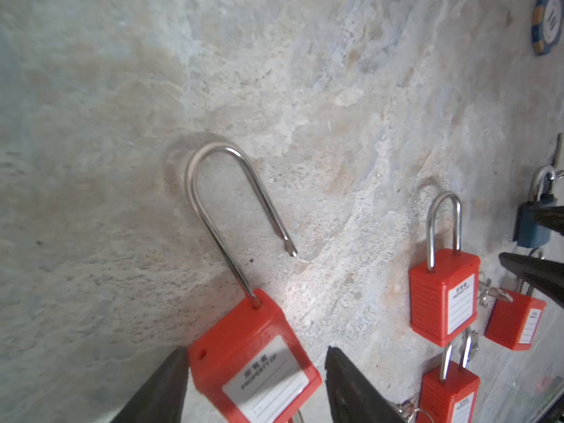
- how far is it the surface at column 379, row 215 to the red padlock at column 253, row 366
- ~99 mm
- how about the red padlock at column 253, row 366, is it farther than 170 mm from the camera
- no
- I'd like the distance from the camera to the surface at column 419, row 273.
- ~155 mm
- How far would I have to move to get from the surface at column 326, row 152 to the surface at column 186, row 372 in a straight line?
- ~102 mm
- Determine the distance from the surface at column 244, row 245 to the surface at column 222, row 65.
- ~64 mm
